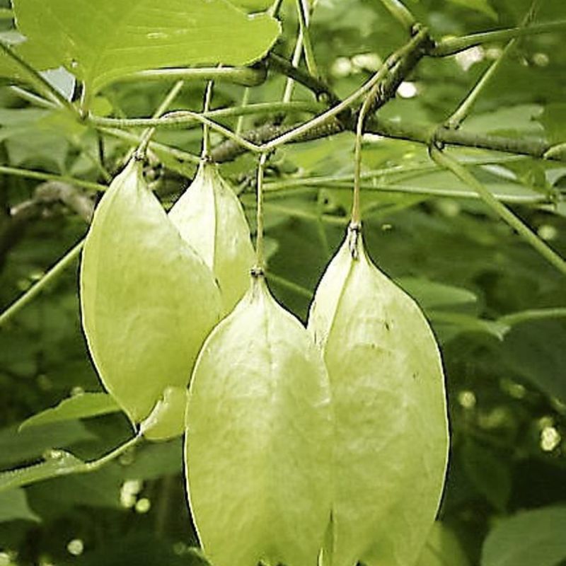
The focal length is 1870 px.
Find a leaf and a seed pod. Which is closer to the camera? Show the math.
Leaf: pixel (74, 409), depth ≈ 41.0 cm
Seed pod: pixel (142, 296), depth ≈ 31.9 cm
Comparison: 31.9 < 41.0
Answer: seed pod
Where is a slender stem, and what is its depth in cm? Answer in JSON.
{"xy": [198, 118], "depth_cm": 33.6}
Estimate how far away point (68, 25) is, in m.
0.34
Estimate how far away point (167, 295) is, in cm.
31.8
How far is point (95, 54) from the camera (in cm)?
34.1
